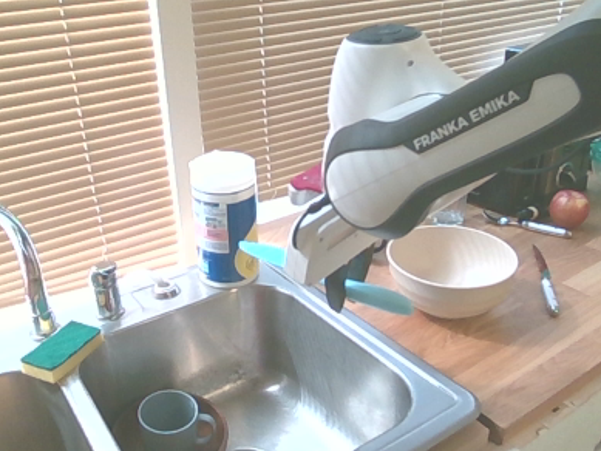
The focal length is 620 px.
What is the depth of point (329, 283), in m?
0.74
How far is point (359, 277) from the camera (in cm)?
75.2
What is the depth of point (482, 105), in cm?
41.3
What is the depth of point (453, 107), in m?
0.43
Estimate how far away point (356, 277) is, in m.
0.75
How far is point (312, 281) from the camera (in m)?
0.66
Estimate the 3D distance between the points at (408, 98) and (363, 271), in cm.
26.4
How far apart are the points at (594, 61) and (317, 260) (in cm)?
34.1
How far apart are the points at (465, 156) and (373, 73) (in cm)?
15.3
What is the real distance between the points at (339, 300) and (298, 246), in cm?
15.0
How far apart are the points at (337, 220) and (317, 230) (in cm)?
2.9
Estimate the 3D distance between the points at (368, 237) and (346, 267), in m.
0.04
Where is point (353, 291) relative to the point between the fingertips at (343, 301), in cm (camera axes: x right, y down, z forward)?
1.0, -1.5, -0.8
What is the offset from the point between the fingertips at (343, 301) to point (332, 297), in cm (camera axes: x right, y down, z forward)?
-1.7, -0.9, -2.0
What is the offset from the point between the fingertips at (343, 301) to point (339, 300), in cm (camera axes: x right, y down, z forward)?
-1.0, -0.6, -2.8
